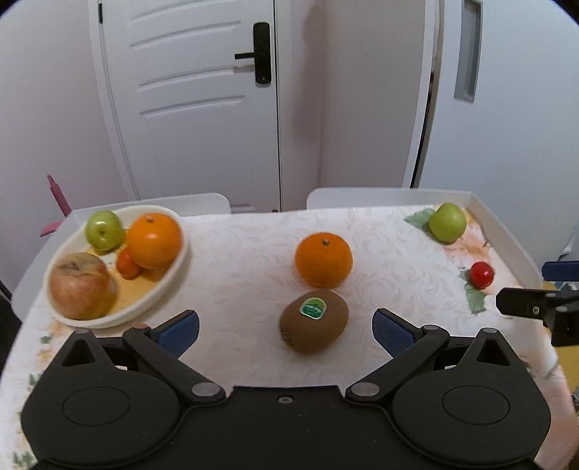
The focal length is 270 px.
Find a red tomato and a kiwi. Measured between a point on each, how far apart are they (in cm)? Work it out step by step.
Red tomato: pixel (481, 274), depth ≈ 25.1 cm
Kiwi: pixel (310, 324), depth ≈ 20.0 cm
Gap across the image ≈ 20.8 cm
Depth gap = 25.1 − 20.0 = 5.1 cm
Total distance = √(gap across the image² + depth gap²) = √(20.8² + 5.1²) = 21.4 cm
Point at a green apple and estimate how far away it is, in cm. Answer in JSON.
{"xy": [447, 224], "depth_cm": 29.9}
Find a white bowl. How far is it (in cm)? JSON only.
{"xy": [77, 243], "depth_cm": 28.9}
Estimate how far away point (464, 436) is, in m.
0.037
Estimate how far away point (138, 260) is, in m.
0.235
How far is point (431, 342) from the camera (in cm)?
8.2
